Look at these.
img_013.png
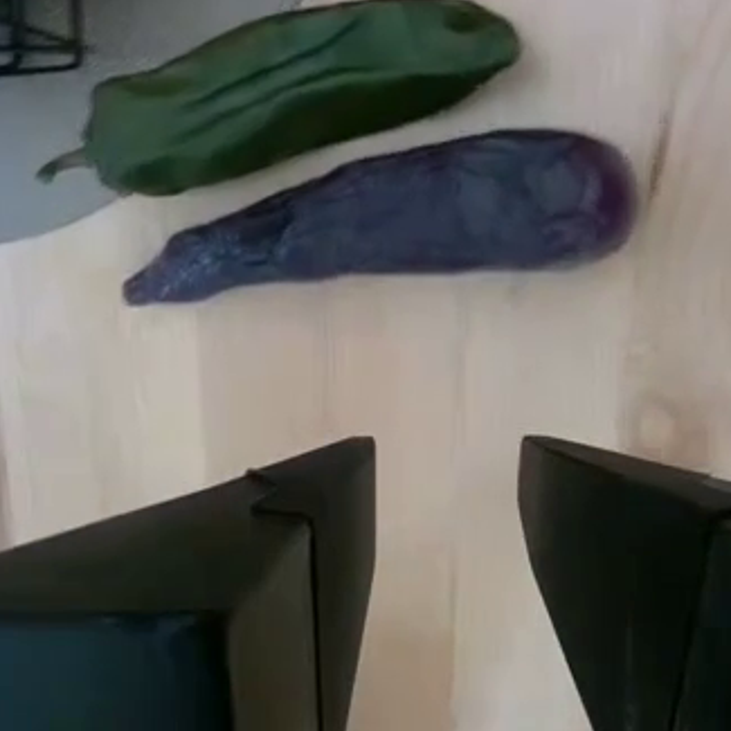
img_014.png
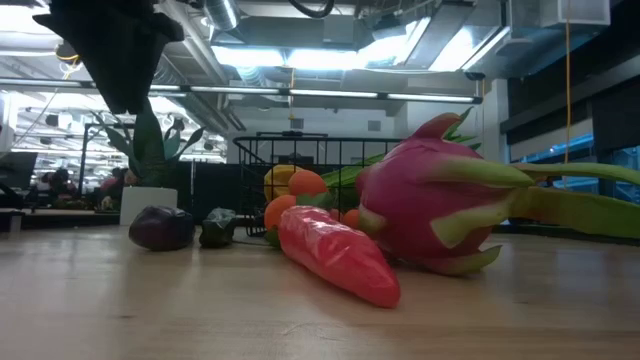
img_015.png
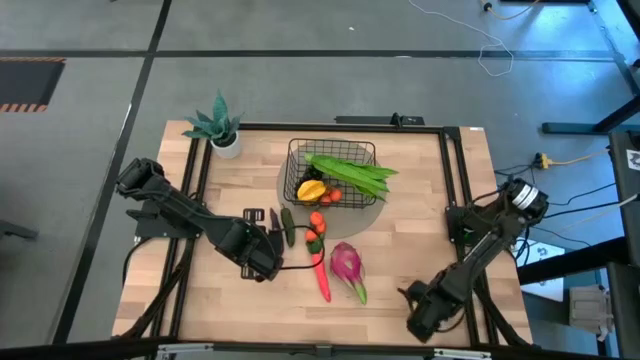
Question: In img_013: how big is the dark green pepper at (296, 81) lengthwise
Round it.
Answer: 12 cm

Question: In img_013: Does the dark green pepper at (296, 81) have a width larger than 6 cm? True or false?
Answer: False

